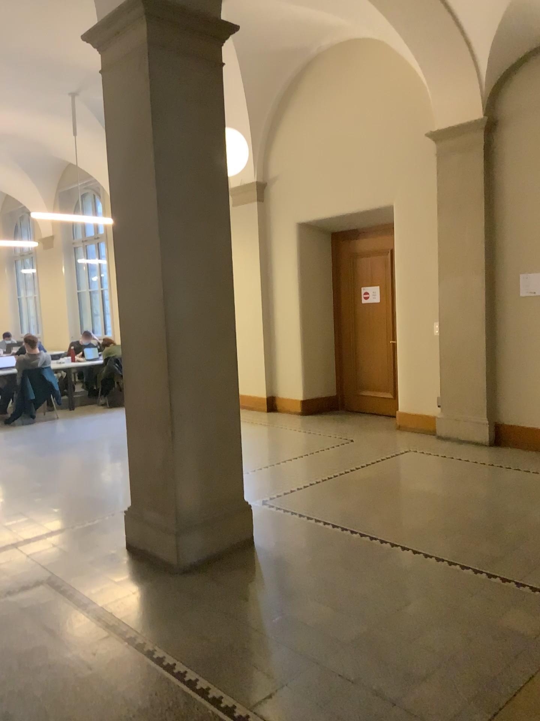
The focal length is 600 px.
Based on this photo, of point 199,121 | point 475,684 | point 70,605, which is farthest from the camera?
point 199,121

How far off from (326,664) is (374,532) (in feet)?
5.10

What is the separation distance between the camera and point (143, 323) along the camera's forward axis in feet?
11.8

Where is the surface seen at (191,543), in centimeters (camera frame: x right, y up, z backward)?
(-47, -115, -362)

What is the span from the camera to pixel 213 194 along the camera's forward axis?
12.0 ft

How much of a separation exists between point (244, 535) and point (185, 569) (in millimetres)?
472

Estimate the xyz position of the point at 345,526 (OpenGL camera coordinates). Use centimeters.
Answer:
(54, -122, -423)

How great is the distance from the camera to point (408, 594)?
126 inches

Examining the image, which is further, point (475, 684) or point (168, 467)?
point (168, 467)

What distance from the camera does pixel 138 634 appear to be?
2957 mm

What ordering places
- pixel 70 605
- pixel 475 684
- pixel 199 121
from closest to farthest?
pixel 475 684 → pixel 70 605 → pixel 199 121

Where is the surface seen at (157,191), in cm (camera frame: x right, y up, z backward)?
(-64, 92, -344)

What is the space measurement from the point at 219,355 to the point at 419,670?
202cm

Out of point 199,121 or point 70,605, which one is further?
point 199,121

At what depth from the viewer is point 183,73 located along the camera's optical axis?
3.52 m

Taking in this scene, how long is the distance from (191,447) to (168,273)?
1058 millimetres

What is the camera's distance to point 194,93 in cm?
358

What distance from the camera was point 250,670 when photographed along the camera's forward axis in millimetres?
2604

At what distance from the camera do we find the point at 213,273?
3.69 metres

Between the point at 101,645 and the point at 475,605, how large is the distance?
6.12 feet

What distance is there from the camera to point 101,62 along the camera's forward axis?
3738 millimetres

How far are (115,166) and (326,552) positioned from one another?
2.74 metres
